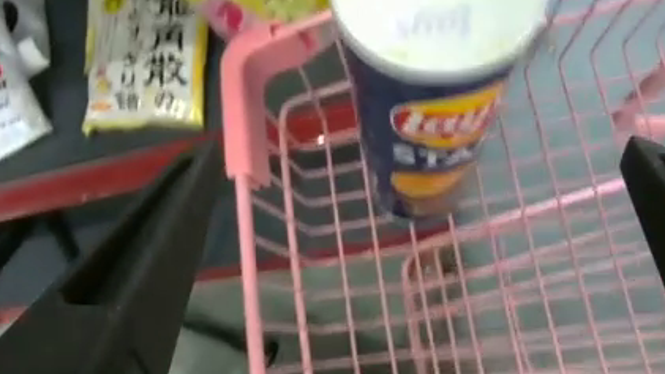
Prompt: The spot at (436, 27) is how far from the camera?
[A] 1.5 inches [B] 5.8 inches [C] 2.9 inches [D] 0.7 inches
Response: [B]

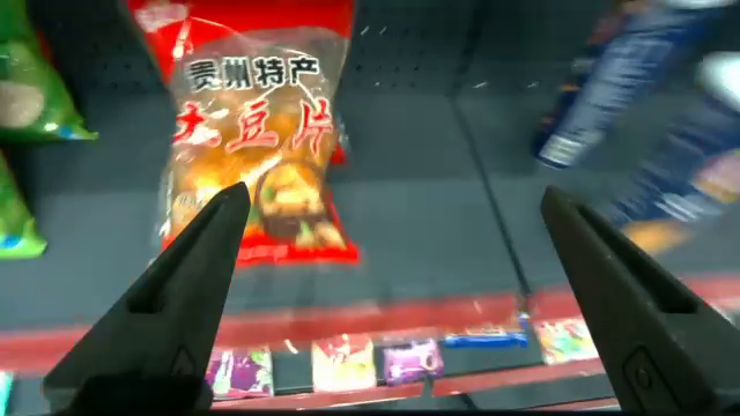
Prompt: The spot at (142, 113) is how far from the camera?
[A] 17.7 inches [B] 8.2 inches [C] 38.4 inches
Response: [A]

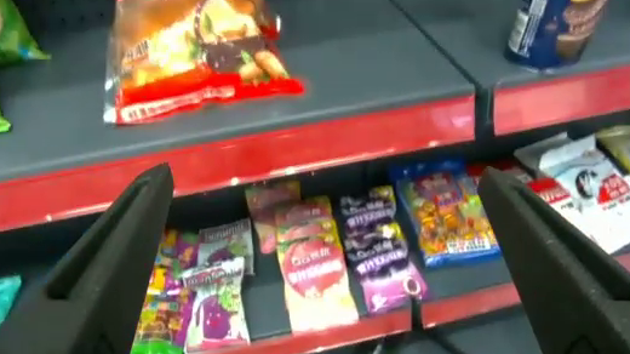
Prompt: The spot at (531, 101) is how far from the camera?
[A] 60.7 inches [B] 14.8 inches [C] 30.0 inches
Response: [B]

